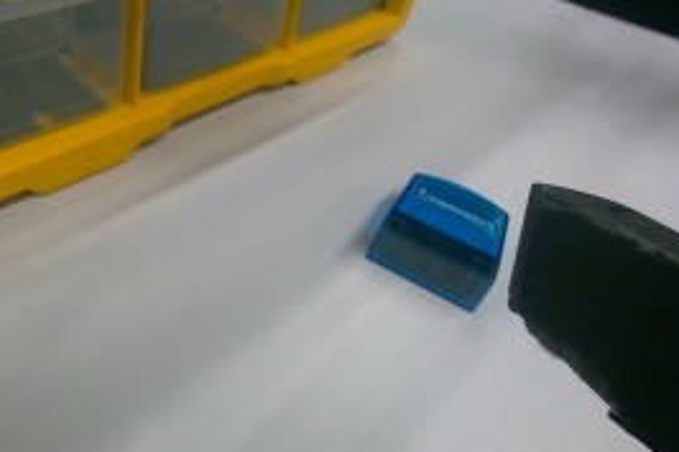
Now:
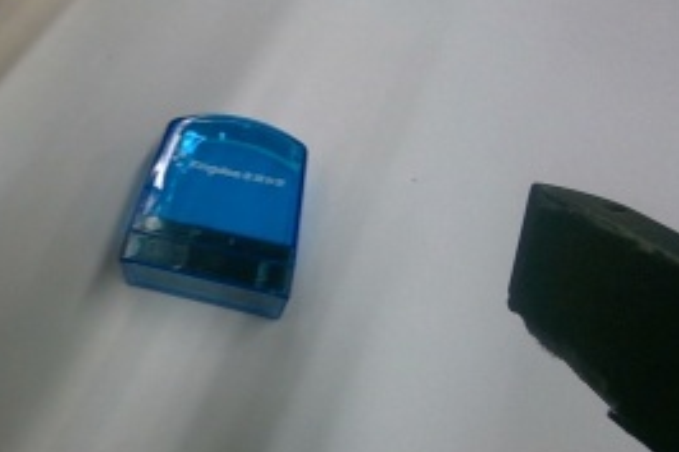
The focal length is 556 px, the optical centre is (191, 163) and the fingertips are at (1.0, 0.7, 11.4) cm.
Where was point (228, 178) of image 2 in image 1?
[454, 213]
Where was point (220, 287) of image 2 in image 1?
[434, 278]
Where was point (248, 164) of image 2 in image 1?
[469, 208]
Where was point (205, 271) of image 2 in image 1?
[425, 265]
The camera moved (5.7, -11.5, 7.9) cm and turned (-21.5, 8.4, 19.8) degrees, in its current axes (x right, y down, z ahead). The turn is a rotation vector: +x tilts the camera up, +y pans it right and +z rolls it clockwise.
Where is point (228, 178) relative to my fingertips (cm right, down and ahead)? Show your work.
Match in image 1: (454, 213)
Lens distortion: small
With the camera's turn undone = (454, 213) rotated by (21.5, -8.4, -19.8) degrees = (339, -74)
Disparity in y = -74 - 178 = -252 px
Pixels from centre = -74 - 163 = -237 px
Depth = (focal length * move down - pixels from centre * move ahead) / disparity = (556 * (-11.5) - (-237) * 7.9) / (-252) = (-6394 - (-1872.3)) / (-252) = -4521.7 / (-252) = 17.9 cm
Right of the camera = (x - centre x) * depth / focal length = (228 - 191) * 17.9 / 556 = 1.2 cm
Down from the camera = (y - centre y) * depth / focal length = (178 - 163) * 17.9 / 556 = 0.5 cm
Offset = (right, down, depth) - fingertips = (1.2, 0.5, 17.9) - (1.0, 0.7, 11.4) = (0.2, -0.2, 6.5) cm
Would the fingertips close on that exact spot? no
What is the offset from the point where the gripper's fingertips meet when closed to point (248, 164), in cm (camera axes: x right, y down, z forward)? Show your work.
Match in image 1: (469, 208)
Lens distortion: small
With the camera's turn undone = (469, 208) rotated by (21.5, -8.4, -19.8) degrees = (352, -85)
Disparity in y = -85 - 164 = -249 px
Pixels from centre = -85 - 163 = -248 px
Depth = (focal length * move down - pixels from centre * move ahead) / disparity = (556 * (-11.5) - (-248) * 7.9) / (-249) = (-6394 - (-1959.2)) / (-249) = -4434.8 / (-249) = 17.8 cm
Right of the camera = (x - centre x) * depth / focal length = (248 - 191) * 17.8 / 556 = 1.8 cm
Down from the camera = (y - centre y) * depth / focal length = (164 - 163) * 17.8 / 556 = 0.0 cm
Offset = (right, down, depth) - fingertips = (1.8, 0.0, 17.8) - (1.0, 0.7, 11.4) = (0.8, -0.7, 6.4) cm
Would the fingertips close on that exact spot? no
